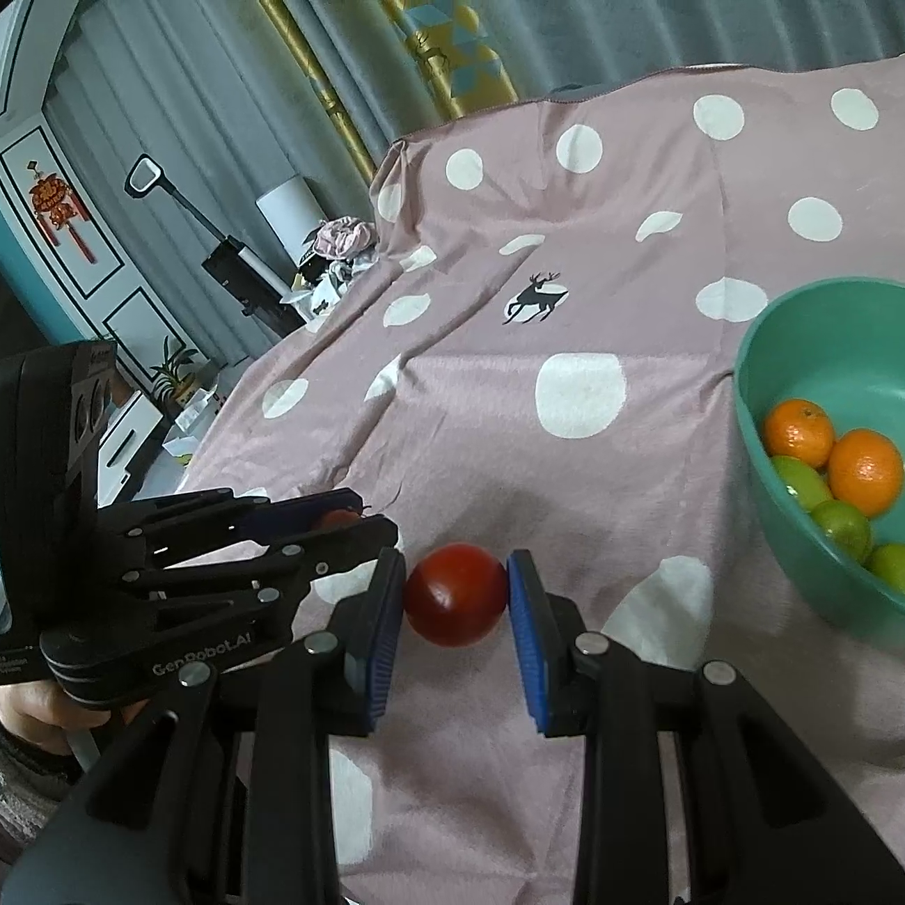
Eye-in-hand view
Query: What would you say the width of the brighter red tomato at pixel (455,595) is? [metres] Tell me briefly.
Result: Maybe 0.027 metres.
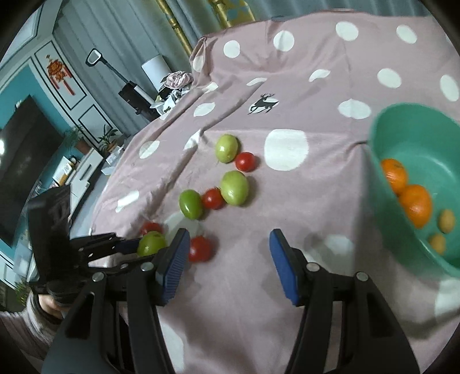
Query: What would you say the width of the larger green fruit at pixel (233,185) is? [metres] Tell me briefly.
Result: Maybe 0.036 metres.
